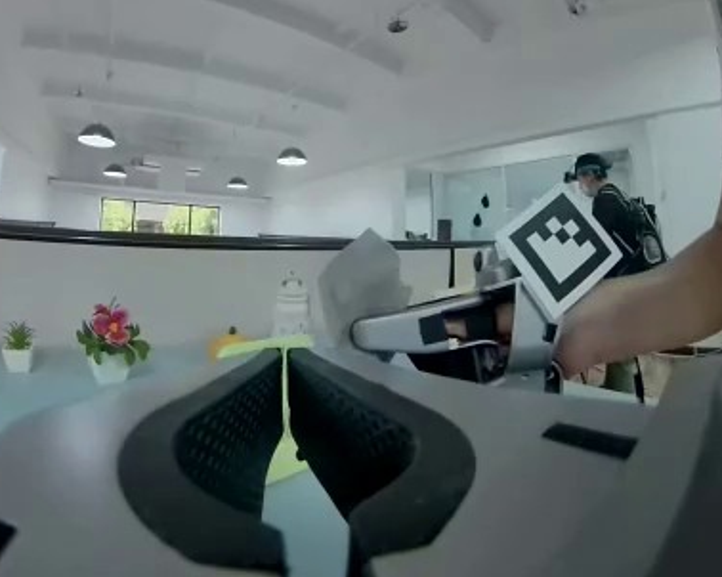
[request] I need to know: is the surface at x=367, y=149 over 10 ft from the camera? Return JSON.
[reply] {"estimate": true}
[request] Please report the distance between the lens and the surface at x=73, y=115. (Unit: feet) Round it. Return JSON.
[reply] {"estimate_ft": 9}
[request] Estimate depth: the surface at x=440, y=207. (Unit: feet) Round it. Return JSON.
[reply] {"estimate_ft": 18}
